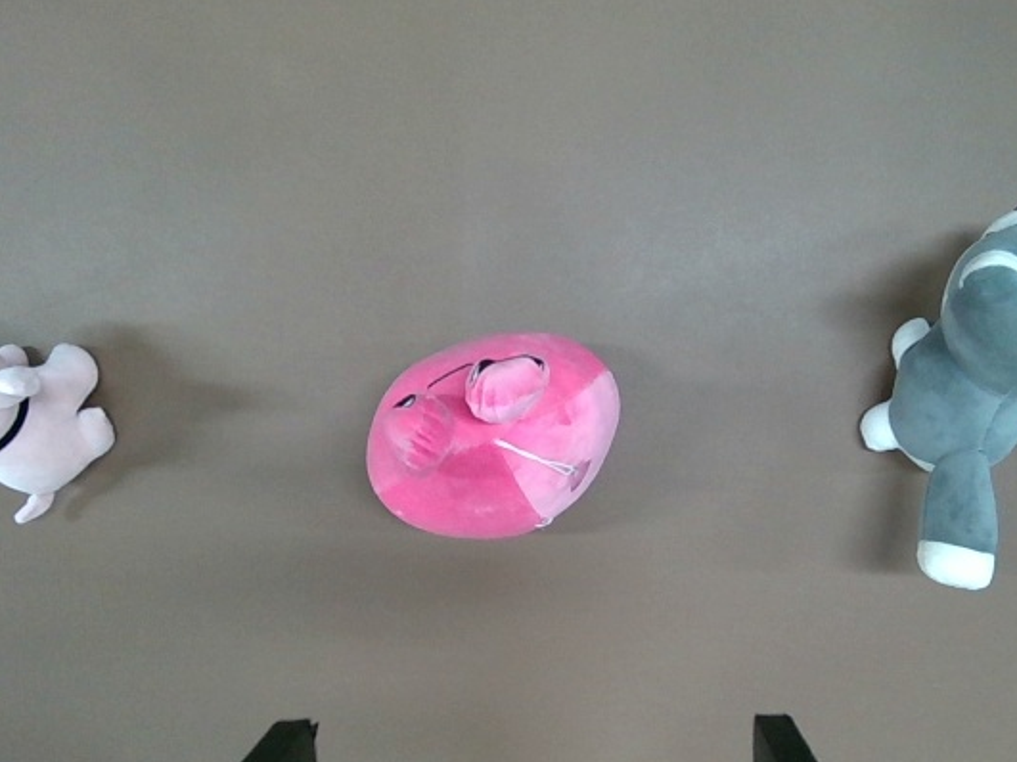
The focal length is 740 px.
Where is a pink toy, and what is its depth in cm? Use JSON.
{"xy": [495, 437], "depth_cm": 47.1}
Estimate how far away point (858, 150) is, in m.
0.584
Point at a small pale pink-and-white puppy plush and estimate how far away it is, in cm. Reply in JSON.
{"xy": [25, 427], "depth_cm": 54.2}
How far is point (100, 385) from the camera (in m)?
0.617
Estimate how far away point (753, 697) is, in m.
0.660
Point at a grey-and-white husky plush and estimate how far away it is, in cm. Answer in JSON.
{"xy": [1002, 380], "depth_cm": 49.9}
